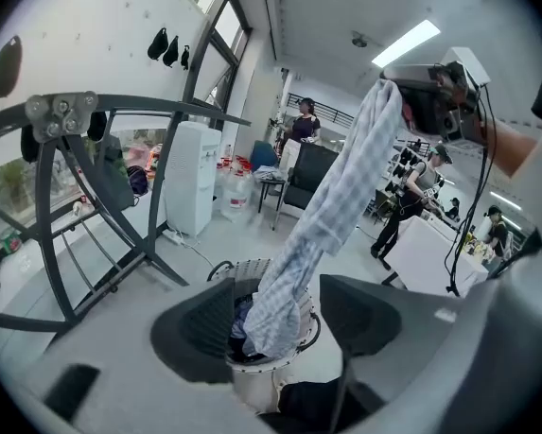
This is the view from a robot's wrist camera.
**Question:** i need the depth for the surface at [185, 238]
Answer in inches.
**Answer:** 42.2 inches

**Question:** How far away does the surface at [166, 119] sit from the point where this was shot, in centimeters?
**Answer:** 97.8 centimeters

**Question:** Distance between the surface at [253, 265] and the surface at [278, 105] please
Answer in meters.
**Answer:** 2.527 meters

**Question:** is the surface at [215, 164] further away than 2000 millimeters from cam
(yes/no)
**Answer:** no

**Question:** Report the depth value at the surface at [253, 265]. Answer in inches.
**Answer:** 23.6 inches

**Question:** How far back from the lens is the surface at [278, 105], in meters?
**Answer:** 2.007 meters

